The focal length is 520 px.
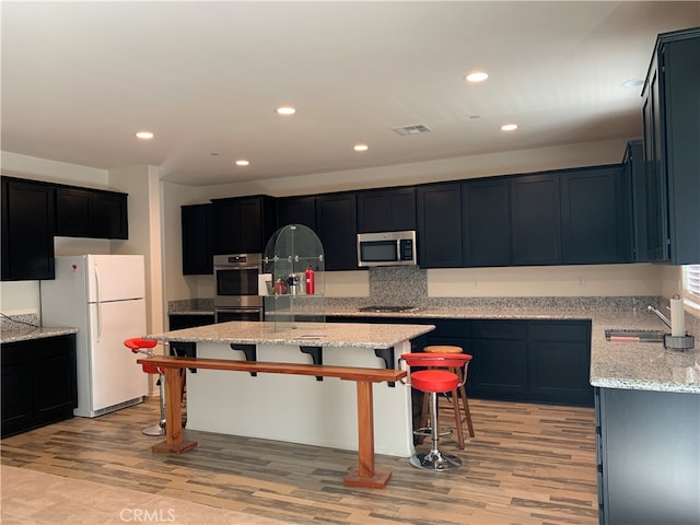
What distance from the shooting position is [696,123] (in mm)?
2234

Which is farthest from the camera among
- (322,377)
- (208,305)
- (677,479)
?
(208,305)

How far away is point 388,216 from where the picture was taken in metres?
6.14

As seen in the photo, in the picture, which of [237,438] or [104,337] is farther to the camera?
[104,337]

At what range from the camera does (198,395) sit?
466 cm

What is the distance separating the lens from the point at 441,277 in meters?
6.18

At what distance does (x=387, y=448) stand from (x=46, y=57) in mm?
3379

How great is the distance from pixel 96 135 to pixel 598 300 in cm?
511

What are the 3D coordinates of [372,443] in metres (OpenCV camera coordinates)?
(0.15, 1.19, 3.43)

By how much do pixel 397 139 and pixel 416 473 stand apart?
9.93 ft

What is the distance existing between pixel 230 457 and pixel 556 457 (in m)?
2.39

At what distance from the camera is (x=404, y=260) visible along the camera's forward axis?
5.95 m

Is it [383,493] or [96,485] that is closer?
[96,485]

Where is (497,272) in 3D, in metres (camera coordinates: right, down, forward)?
(1.66, 0.12, 5.89)

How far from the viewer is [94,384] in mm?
5117

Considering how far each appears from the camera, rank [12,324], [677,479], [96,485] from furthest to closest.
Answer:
[12,324] > [96,485] > [677,479]

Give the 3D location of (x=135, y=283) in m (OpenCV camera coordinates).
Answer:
(-2.31, 0.23, 5.60)

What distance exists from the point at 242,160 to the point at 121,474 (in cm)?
339

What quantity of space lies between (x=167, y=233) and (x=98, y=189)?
135cm

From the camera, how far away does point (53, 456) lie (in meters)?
4.06

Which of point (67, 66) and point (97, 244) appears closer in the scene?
point (67, 66)

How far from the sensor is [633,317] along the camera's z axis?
15.6ft

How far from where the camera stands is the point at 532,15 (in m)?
2.61
